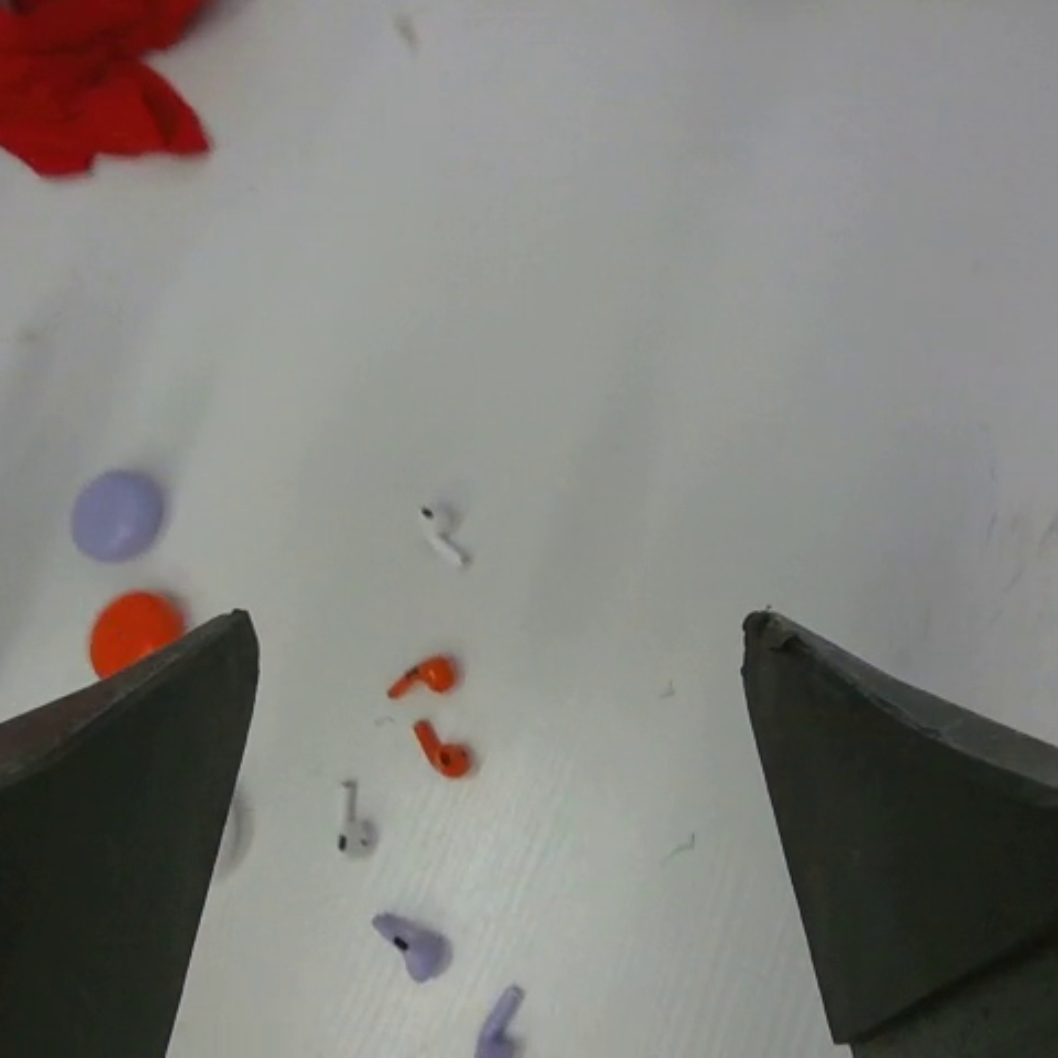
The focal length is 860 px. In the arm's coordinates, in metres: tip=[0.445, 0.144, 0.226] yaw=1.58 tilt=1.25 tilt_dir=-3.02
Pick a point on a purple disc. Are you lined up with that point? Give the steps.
Purple disc: at (120, 508)
Going straight down, the gripper lands at: (677, 746)
Gap right in the image ≈ -0.275 m
Gap up in the image ≈ 0.128 m
Image right, in the arm's axes = (cos(yaw), sin(yaw)) = (cos(1.58), sin(1.58)) = (-0.009, 1.000)
Image up, in the arm's axes = (-sin(yaw), cos(yaw)) = (-1.000, -0.009)
Move = gap right × image right + gap up × image up = -0.275 × (-0.009, 1.000) + 0.128 × (-1.000, -0.009) = (-0.126, -0.276) m
Target = tip + move = (0.445, 0.144) + (-0.126, -0.276) = (0.319, -0.132) m
Distance to move = √((-0.126)² + (-0.276)²) = 0.303 m
Lined up (within 0.02 m)? 0.303 ≥ 0.02, so no
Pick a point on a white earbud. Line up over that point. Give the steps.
White earbud: at (355, 838)
Going straight down, the gripper lands at: (677, 746)
Gap right in the image ≈ -0.138 m
Gap up in the image ≈ -0.034 m
Image right, in the arm's axes = (cos(yaw), sin(yaw)) = (cos(1.58), sin(1.58)) = (-0.009, 1.000)
Image up, in the arm's axes = (-sin(yaw), cos(yaw)) = (-1.000, -0.009)
Move = gap right × image right + gap up × image up = -0.138 × (-0.009, 1.000) + (-0.034) × (-1.000, -0.009) = (0.035, -0.138) m
Target = tip + move = (0.445, 0.144) + (0.035, -0.138) = (0.480, 0.006) m
Distance to move = √(0.035² + (-0.138)²) = 0.142 m
Lined up before moving (within 0.02 m)? 0.142 ≥ 0.02, so no
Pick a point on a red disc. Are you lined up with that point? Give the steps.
Red disc: at (139, 622)
Going straight down, the gripper lands at: (677, 746)
Gap right in the image ≈ -0.253 m
Gap up in the image ≈ 0.066 m
Image right, in the arm's axes = (cos(yaw), sin(yaw)) = (cos(1.58), sin(1.58)) = (-0.009, 1.000)
Image up, in the arm's axes = (-sin(yaw), cos(yaw)) = (-1.000, -0.009)
Move = gap right × image right + gap up × image up = -0.253 × (-0.009, 1.000) + 0.066 × (-1.000, -0.009) = (-0.064, -0.254) m
Target = tip + move = (0.445, 0.144) + (-0.064, -0.254) = (0.381, -0.110) m
Distance to move = √((-0.064)² + (-0.254)²) = 0.262 m
Lined up (within 0.02 m)? 0.262 ≥ 0.02, so no
